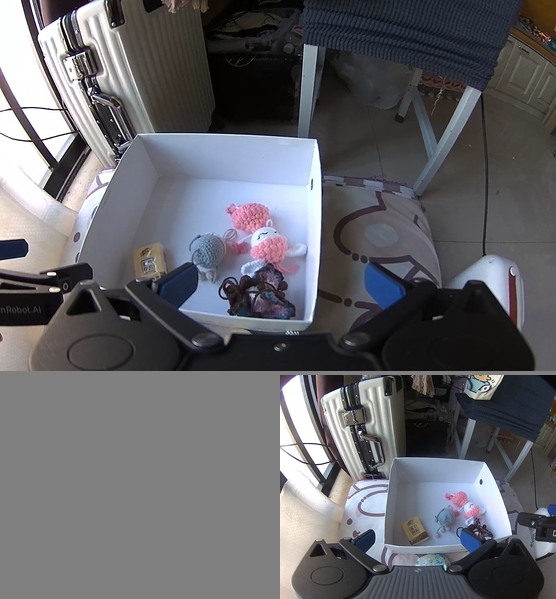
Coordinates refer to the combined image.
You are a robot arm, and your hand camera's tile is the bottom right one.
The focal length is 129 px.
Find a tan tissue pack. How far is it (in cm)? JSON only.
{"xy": [415, 530], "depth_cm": 34.7}
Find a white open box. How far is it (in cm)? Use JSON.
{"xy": [435, 466], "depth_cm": 40.2}
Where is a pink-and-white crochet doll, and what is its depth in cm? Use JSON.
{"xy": [472, 511], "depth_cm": 35.8}
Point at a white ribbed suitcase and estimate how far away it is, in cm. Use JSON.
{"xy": [363, 426], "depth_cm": 31.0}
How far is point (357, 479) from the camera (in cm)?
51.2
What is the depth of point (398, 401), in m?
0.347
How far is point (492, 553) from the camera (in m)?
0.079
